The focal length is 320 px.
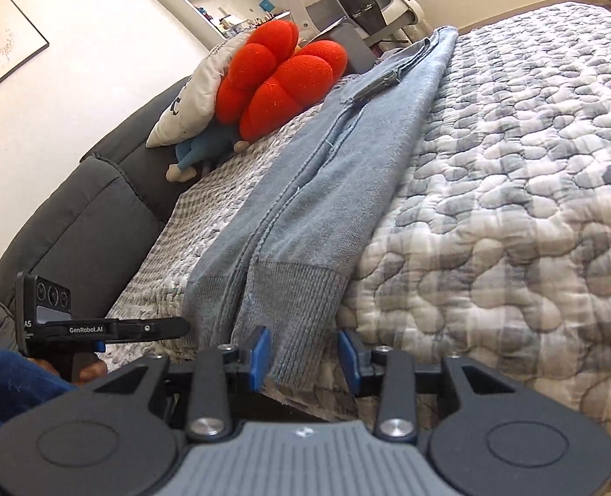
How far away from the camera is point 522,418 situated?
4.8 cm

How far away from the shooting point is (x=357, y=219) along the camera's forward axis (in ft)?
0.593

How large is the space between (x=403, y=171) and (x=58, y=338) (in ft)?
1.049

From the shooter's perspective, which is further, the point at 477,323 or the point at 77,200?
the point at 77,200

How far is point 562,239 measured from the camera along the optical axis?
0.096 m

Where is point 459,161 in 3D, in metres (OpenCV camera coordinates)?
(0.094, -0.054, 0.177)

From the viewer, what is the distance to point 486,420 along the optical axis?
51 millimetres

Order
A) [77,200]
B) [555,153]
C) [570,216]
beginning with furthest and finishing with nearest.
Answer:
1. [77,200]
2. [555,153]
3. [570,216]

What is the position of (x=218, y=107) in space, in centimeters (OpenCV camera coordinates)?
(-23.3, -38.3, 79.2)

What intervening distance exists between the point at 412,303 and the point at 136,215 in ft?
3.169

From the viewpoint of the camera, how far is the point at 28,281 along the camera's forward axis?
0.784ft

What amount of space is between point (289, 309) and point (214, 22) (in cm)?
182.5

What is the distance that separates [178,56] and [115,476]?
177.0 cm

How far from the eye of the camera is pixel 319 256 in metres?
0.183

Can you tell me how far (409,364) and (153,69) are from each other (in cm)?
165.3

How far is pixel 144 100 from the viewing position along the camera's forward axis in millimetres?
1213

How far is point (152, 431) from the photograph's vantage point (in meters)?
0.048

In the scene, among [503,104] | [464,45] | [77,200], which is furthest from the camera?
[77,200]

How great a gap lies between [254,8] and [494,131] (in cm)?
236.0

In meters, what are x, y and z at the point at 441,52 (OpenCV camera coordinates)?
(0.165, -0.239, 0.314)

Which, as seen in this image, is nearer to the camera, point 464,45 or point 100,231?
point 464,45

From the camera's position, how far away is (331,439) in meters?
0.050

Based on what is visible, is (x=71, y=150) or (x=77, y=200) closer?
(x=77, y=200)
